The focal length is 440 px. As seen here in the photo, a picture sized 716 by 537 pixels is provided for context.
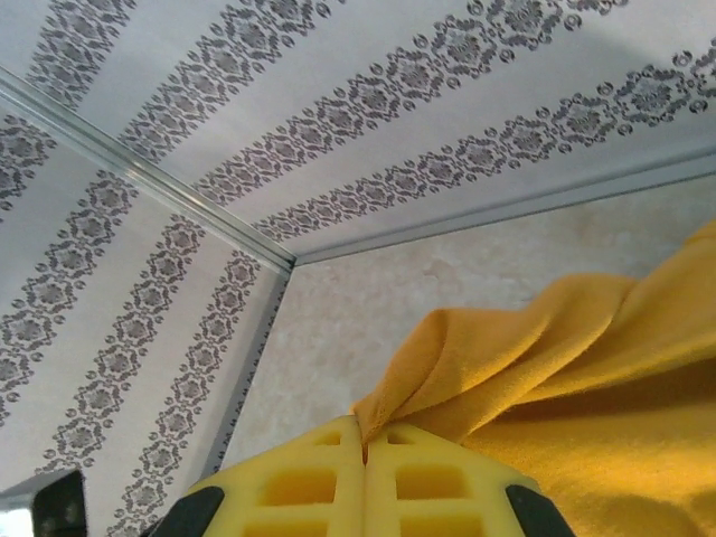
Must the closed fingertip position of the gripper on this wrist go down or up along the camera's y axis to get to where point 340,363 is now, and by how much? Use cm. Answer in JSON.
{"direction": "down", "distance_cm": 9.5}

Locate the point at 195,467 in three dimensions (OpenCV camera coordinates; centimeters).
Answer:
(-28.8, 34.3, 77.2)

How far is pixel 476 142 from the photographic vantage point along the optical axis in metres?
0.512

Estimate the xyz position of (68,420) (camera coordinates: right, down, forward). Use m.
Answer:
(-0.435, 0.221, 0.655)

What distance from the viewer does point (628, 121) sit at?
428mm

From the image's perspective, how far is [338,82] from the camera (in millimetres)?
491

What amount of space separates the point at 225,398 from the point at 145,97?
0.530 m

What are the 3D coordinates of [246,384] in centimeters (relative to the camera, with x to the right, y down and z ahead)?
(-20.7, 20.6, 81.6)

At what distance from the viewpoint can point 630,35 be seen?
0.359 metres

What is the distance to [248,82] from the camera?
0.529 metres

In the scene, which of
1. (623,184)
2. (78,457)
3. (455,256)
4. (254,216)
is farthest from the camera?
(254,216)

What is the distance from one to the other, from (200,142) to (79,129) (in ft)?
0.672

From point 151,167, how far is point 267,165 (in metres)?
0.236

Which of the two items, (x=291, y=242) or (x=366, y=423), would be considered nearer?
(x=366, y=423)

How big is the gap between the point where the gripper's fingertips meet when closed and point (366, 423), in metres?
0.011

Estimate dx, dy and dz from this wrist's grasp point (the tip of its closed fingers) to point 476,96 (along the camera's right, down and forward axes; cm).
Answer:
(12.2, -21.9, 36.3)

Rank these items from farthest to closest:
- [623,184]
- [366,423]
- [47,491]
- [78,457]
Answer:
1. [78,457]
2. [623,184]
3. [47,491]
4. [366,423]

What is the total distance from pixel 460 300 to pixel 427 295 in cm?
5.3

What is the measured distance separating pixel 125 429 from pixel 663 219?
0.787 metres

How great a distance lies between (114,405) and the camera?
69.8 centimetres

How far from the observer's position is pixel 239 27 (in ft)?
1.516

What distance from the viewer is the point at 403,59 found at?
441 millimetres

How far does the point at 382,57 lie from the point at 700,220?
0.335m

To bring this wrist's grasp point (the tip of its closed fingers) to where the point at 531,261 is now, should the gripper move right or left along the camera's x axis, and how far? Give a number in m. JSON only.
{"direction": "right", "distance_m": 0.194}

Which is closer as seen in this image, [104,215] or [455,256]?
[455,256]

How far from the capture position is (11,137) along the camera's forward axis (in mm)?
642

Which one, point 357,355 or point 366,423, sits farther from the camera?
point 357,355
